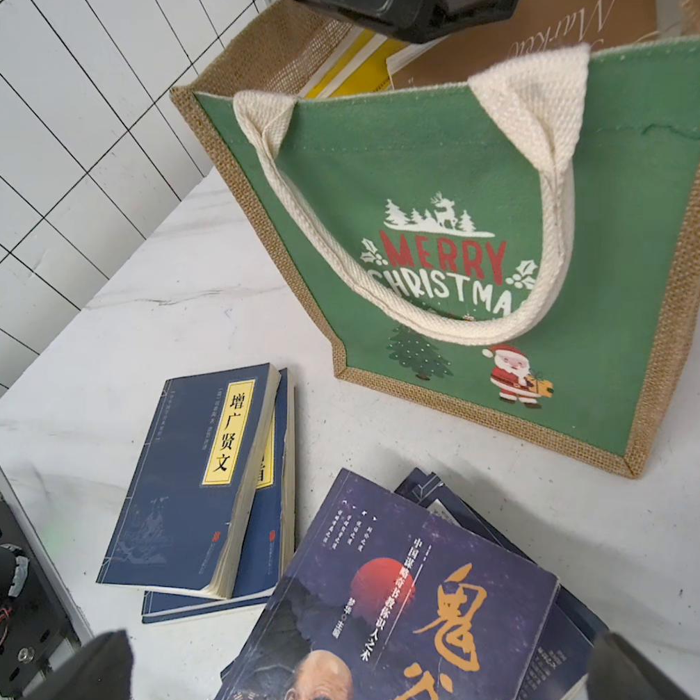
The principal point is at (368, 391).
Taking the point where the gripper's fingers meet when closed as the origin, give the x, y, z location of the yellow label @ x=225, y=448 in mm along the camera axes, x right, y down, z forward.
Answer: [-113, -5, 304]
